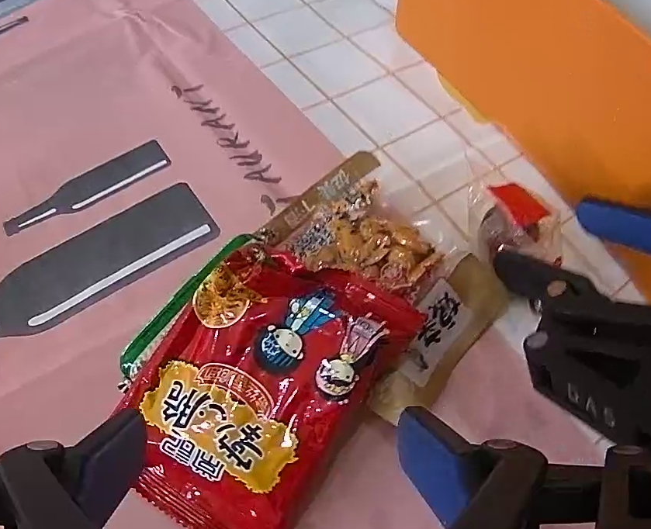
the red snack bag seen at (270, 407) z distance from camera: 8.4 inches
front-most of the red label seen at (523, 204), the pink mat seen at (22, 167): the red label
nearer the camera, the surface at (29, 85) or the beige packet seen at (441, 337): the beige packet seen at (441, 337)
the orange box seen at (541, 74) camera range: 11.3 inches
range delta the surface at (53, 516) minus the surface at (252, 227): -8.7 inches
